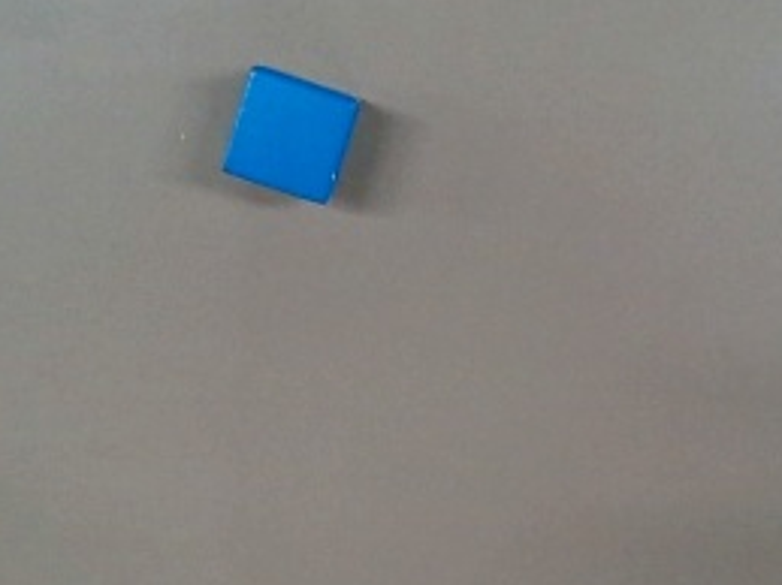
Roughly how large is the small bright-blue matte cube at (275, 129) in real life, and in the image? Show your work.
Actual size ~ 5.1 cm
Edges: (235, 116), (344, 152)
Size in the image = sqrt((344 - 235)**2 + (152 - 116)**2) = 115 px
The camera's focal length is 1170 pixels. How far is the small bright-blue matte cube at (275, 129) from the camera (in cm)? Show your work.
Distance from the camera = focal length * actual size / size in the image = 1170 * 5.1 / 115 = 51.9 cm
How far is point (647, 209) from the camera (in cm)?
57.5
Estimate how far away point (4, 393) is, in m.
0.60
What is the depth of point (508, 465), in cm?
61.0
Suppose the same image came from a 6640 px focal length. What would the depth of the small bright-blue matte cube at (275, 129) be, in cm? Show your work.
Distance from the camera = focal length * actual size / size in the image = 6640 * 5.1 / 115 = 294.5 cm
